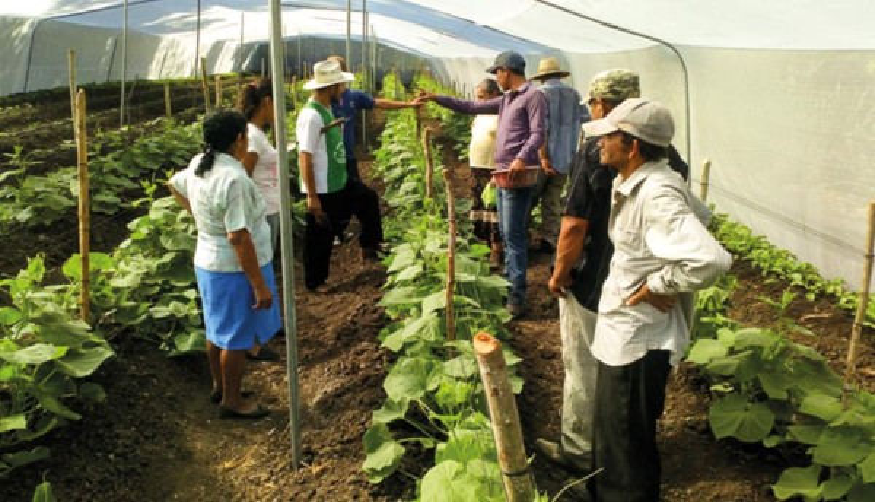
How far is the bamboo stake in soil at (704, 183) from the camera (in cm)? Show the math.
Endpoints: (706, 159), (702, 200)
True span ~ 26.3 cm
Apparent span = sqrt((706 - 702)**2 + (200 - 159)**2) = 41 px
Focal length ~ 740 px
Distance from the camera = focal length * true span / apparent span = 740 * 26.3 / 41 = 474.7 cm
